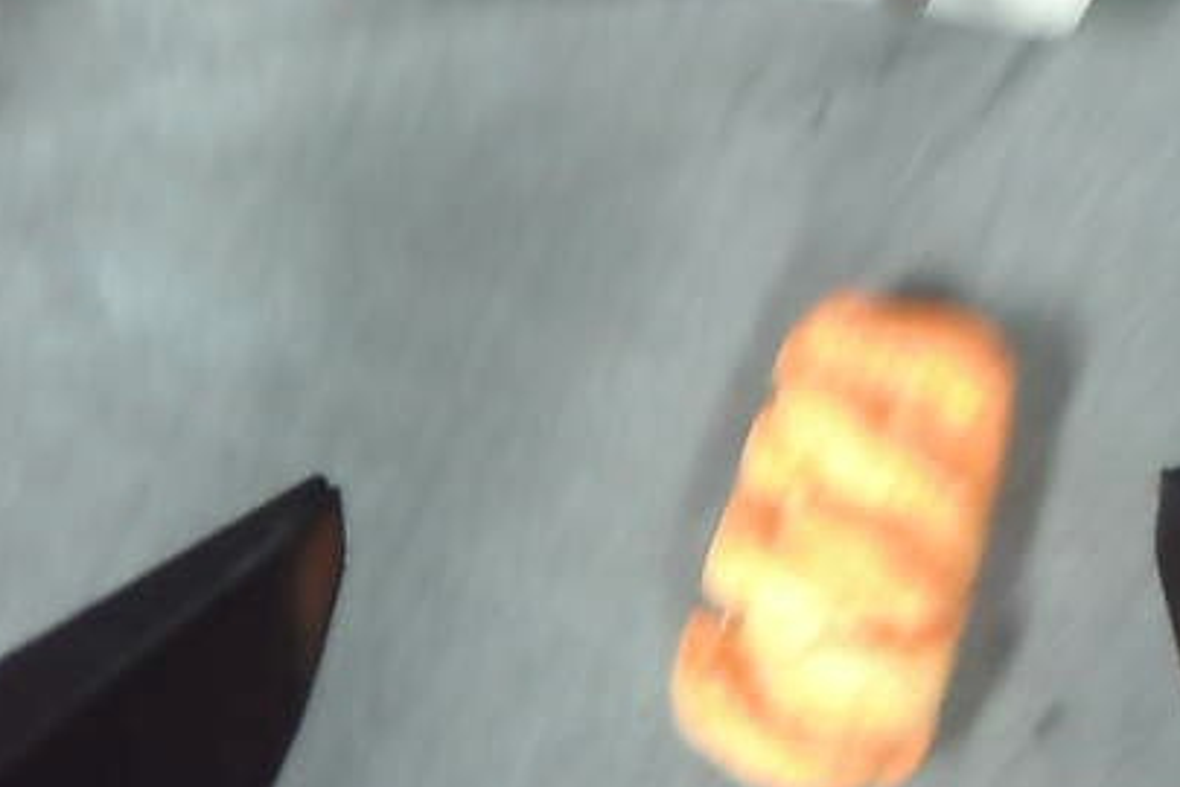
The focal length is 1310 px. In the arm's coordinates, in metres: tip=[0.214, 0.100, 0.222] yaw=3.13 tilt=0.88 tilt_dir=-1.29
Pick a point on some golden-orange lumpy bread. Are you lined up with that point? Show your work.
Golden-orange lumpy bread: at (814, 668)
Where the gripper would land if lowered straight down: (1046, 715)
Error right in the picture ≈ -0.041 m
Error up in the picture ≈ 0.007 m
Picture right, in the arm's axes = (cos(yaw), sin(yaw)) = (cos(3.13), sin(3.13)) = (-1.000, 0.012)
Picture up, in the arm's axes = (-sin(yaw), cos(yaw)) = (-0.012, -1.000)
Move = error right * picture right + error up * picture up = -0.041 * (-1.000, 0.012) + 0.007 * (-0.012, -1.000) = (0.041, -0.007) m
New position = tip + move = (0.214, 0.100) + (0.041, -0.007) = (0.255, 0.093) m
Length of the move = sqrt(0.041^2 + (-0.007)^2) = 0.042 m
Lined up (within 0.02 m)? 0.042 >= 0.02, so no
